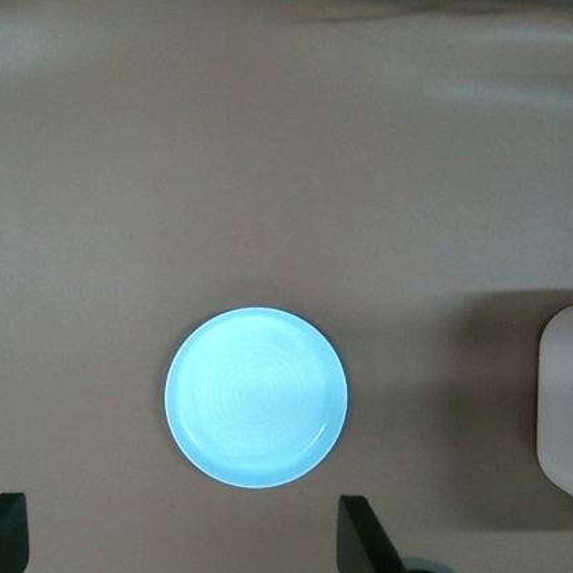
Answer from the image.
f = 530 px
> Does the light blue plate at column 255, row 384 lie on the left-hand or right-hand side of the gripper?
Right
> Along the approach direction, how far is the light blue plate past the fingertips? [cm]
38.7 cm
